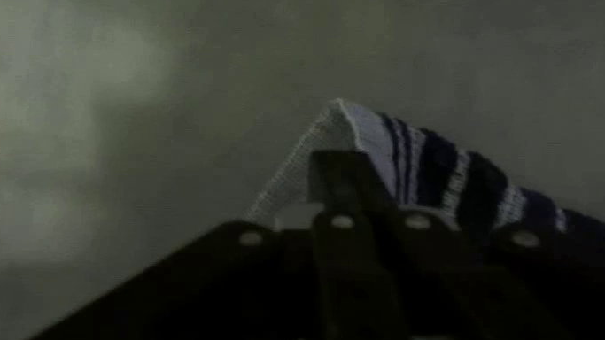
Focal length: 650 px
In this image, the depth of point column 99, row 337 is roughly 93 mm.
Of point column 235, row 114 and point column 190, row 269, the more remote from the camera is point column 235, row 114.
Point column 542, row 167 is at a depth of 252 mm.
